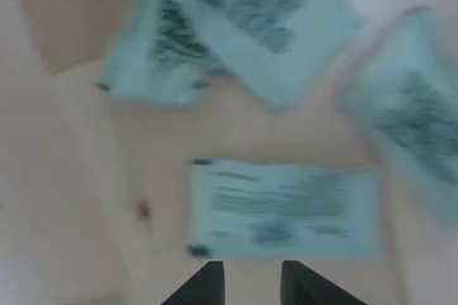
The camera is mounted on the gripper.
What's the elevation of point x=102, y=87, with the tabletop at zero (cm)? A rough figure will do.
Its height is 0 cm.
